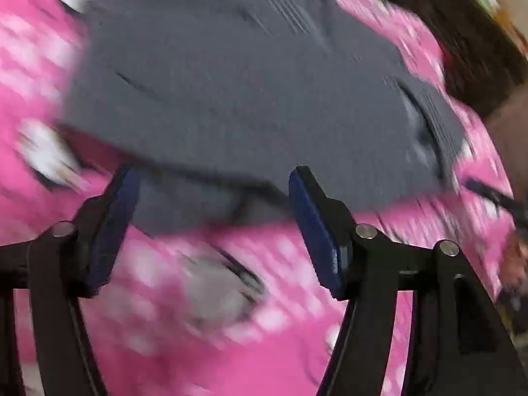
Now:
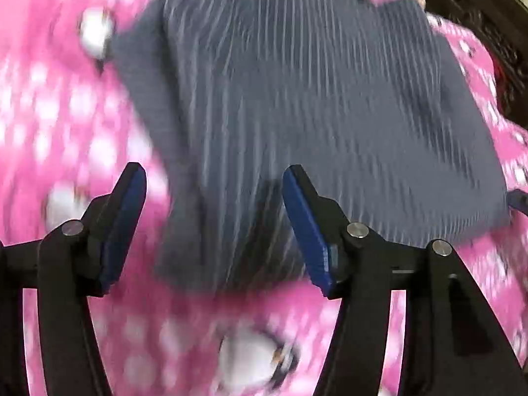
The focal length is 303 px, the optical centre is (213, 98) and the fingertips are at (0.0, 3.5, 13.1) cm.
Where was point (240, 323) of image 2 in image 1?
[209, 256]
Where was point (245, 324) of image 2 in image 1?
[213, 258]
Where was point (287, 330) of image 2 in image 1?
[253, 264]
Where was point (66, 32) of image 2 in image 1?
out of view
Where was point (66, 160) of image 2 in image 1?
[45, 101]
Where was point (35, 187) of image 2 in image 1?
[16, 126]
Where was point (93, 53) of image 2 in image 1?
[71, 7]
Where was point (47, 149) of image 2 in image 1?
[28, 90]
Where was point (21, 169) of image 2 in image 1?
[2, 109]
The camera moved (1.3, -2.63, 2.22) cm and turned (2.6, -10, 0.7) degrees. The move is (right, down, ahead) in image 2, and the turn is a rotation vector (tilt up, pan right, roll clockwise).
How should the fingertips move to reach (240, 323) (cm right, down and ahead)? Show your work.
Same point in image 1: (209, 256)
Lens distortion: too large to triangulate
Estimated depth: about 13.8 cm
Right of the camera: about 1.6 cm
Down from the camera: about 12.9 cm
From the fingertips = (right, down, depth) - fingertips = (1.6, 12.9, 13.8) - (0.0, 3.5, 13.1) = (1.6, 9.4, 0.7) cm
Between the fingers? no
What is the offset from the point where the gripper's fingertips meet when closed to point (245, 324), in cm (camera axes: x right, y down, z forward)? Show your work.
Same point in image 1: (213, 258)
Lens distortion: too large to triangulate
Estimated depth: about 13.8 cm
Right of the camera: about 1.8 cm
Down from the camera: about 13.0 cm
From the fingertips = (right, down, depth) - fingertips = (1.8, 13.0, 13.8) - (0.0, 3.5, 13.1) = (1.8, 9.5, 0.7) cm
Between the fingers? no
